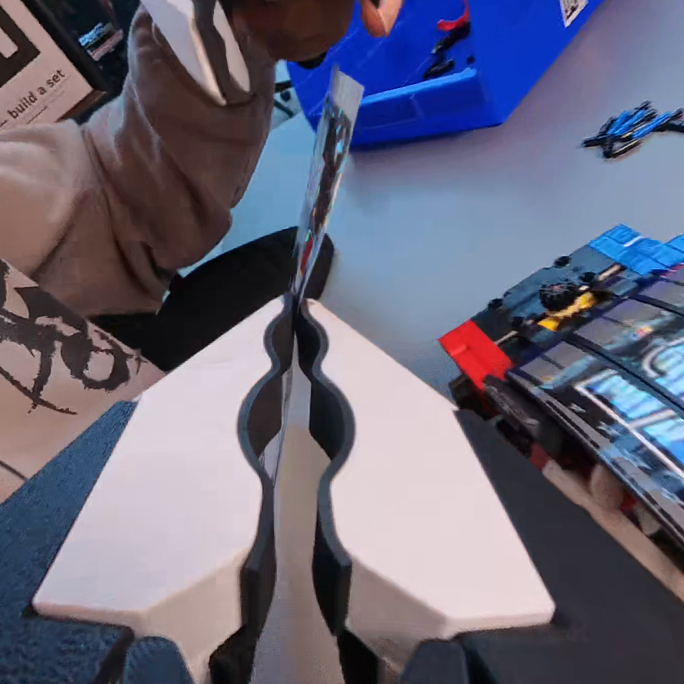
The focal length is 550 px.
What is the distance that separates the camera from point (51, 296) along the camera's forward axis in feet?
1.206

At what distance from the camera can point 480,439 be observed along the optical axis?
0.091 meters

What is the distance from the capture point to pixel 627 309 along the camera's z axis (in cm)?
18.8

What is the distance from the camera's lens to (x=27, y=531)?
69mm

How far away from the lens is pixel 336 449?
9.9 centimetres

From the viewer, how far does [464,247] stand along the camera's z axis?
0.362m

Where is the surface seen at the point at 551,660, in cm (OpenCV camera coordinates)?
(2.2, 3.5, 6.1)

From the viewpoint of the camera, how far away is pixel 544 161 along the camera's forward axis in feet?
1.270

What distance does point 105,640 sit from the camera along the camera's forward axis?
58mm

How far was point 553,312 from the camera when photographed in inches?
8.50
